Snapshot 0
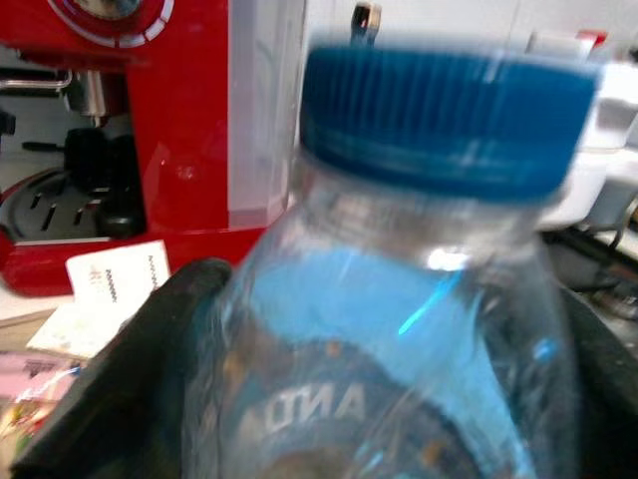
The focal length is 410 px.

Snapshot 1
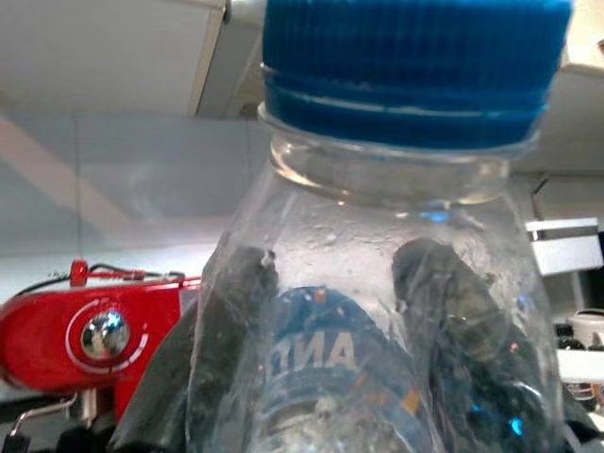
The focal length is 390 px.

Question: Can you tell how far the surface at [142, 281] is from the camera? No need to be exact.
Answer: about 42 cm

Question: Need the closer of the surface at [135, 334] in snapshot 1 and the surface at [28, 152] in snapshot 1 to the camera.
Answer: the surface at [135, 334] in snapshot 1

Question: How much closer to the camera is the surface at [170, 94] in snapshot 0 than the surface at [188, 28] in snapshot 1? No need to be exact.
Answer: 15 cm

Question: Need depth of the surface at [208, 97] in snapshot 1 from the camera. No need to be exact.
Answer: about 59 cm

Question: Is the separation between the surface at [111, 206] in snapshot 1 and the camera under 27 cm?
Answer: no

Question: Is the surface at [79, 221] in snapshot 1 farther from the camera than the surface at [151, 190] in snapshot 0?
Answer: yes

